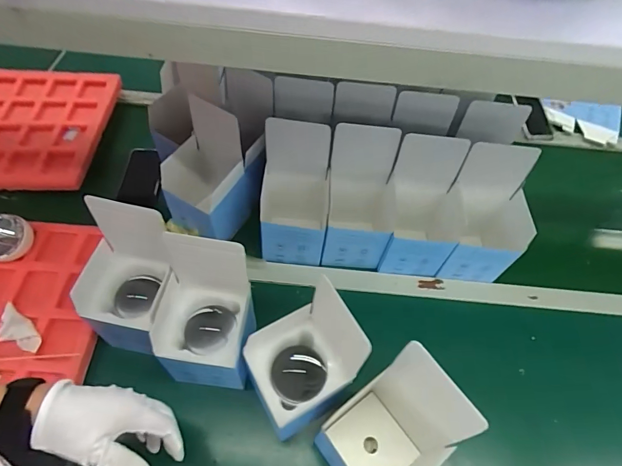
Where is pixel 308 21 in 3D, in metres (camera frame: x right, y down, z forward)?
(-0.002, -0.188, 0.346)

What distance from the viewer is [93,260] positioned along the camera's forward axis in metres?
0.557

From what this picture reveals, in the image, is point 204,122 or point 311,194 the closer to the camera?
point 204,122

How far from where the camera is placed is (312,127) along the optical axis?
1.904 ft

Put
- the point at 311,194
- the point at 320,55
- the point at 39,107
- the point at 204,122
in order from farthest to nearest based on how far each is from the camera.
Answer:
1. the point at 39,107
2. the point at 311,194
3. the point at 204,122
4. the point at 320,55

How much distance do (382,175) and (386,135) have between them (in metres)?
0.082

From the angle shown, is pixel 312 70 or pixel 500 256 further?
pixel 500 256

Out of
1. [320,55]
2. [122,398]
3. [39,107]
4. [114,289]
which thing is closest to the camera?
[320,55]

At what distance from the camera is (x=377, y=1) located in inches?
15.63

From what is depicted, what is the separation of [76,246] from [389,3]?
628 mm

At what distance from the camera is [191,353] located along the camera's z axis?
51.4 cm

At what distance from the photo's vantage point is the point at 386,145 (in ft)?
2.007

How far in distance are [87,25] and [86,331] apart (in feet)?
1.485

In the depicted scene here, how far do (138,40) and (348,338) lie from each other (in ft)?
1.348

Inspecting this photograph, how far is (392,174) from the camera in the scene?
2.152 ft

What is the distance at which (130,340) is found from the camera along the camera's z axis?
56.7 cm

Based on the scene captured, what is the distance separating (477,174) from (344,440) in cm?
44.8

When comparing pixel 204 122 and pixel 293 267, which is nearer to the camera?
pixel 204 122

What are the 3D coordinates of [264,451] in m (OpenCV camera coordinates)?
(-0.064, 0.304, 0.545)

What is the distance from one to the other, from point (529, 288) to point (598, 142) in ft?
1.683

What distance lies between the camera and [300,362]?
0.515m

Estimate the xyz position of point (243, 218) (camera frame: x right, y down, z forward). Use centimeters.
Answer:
(-12.8, -2.7, 74.4)

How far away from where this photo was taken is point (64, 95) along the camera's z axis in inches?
36.57
